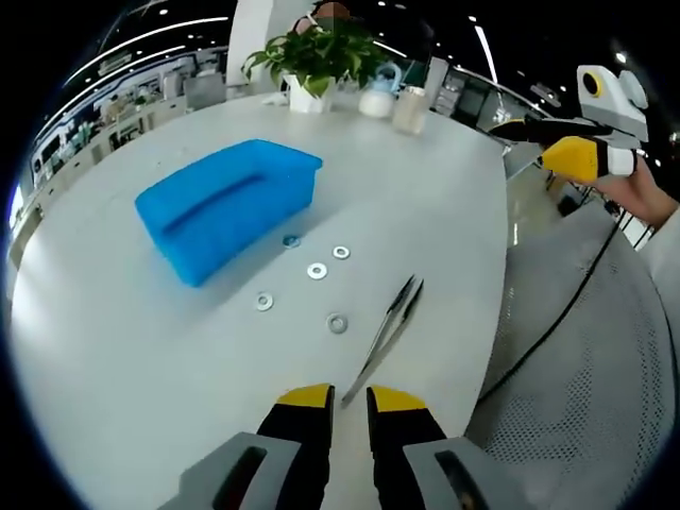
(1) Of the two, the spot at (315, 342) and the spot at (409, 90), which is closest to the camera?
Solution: spot at (315, 342)
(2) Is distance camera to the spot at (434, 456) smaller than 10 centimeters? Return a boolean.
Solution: True
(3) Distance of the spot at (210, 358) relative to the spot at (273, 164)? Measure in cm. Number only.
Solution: 22.5
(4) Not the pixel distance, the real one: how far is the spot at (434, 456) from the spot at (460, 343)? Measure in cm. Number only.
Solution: 13.2
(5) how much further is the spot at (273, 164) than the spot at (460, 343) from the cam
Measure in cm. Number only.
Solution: 7.4
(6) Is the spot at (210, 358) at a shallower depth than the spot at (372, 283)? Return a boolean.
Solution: True
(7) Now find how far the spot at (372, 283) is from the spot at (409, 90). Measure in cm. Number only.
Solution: 52.8
